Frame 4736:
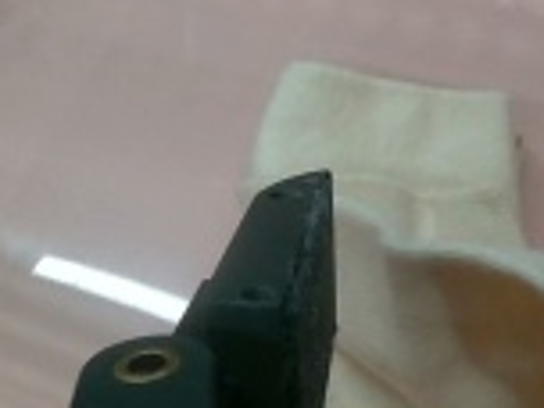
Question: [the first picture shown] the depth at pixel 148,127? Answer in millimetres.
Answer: about 232 millimeters

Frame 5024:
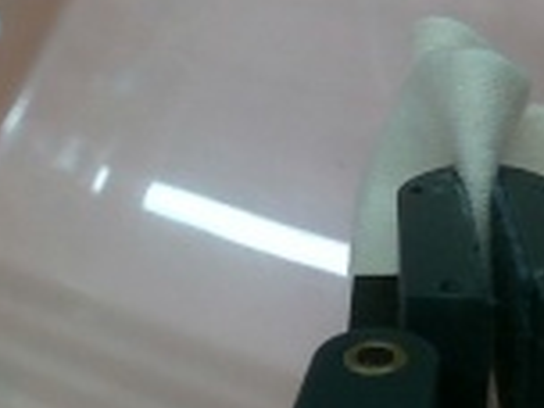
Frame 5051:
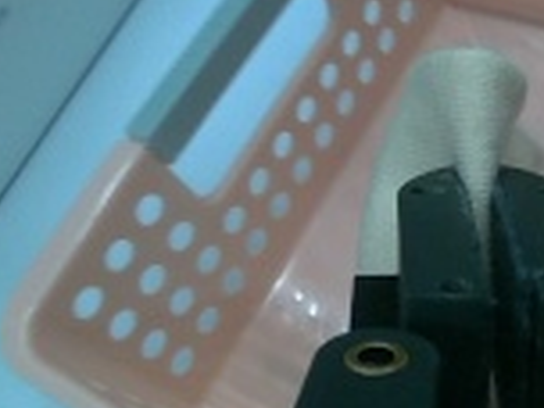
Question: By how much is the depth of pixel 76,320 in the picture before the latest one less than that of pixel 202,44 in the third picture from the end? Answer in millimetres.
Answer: 43 millimeters

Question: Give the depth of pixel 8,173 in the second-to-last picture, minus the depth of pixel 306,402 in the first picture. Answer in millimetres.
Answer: 142 millimeters

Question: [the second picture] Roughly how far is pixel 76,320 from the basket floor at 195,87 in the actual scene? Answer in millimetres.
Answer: about 64 millimeters

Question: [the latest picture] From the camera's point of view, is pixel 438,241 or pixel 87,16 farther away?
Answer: pixel 87,16

